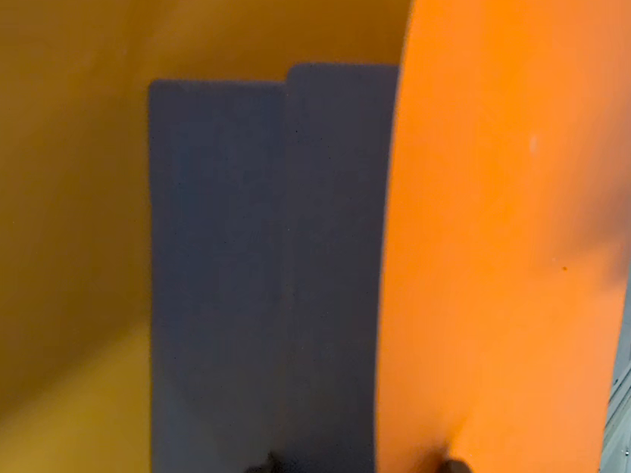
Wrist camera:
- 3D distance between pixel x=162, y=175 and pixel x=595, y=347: 0.13 metres.
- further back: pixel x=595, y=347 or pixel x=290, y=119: Pixel x=595, y=347.
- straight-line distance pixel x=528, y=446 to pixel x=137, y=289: 0.10 metres.
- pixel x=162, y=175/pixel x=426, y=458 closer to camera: Pixel x=426, y=458.
